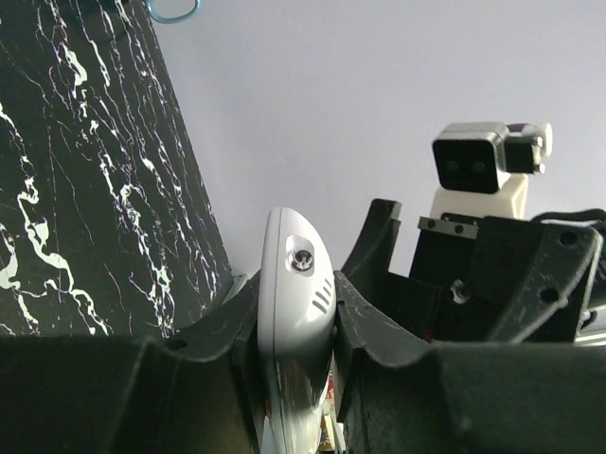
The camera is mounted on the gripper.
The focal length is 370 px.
Work out how far the surface at <299, 101> is from the camera's viewpoint.
a. 69.2 cm b. 37.4 cm
a
The surface at <197, 201> and the surface at <226, 179>: distance?
a. 12.1 cm b. 7.2 cm
a
I need to know which is nearer the camera, the surface at <365, 131> or the surface at <336, 288>.
a. the surface at <365, 131> b. the surface at <336, 288>
b
Compared with the surface at <197, 201>, is the surface at <109, 91> closer to the camera?
a. Yes b. No
a
From where this photo was taken, how far away is the surface at <226, 179>?
a. 15.3 cm b. 162.5 cm c. 33.6 cm d. 73.9 cm
d
